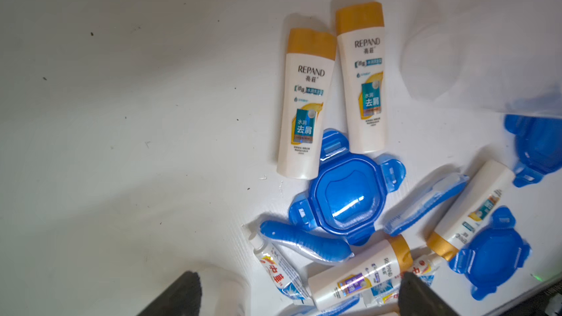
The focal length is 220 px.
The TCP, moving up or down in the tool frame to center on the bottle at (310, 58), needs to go 7.4 centimeters up.
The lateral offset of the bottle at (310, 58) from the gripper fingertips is 0.9 centimeters right.
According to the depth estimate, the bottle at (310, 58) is 18.3 centimeters from the camera.
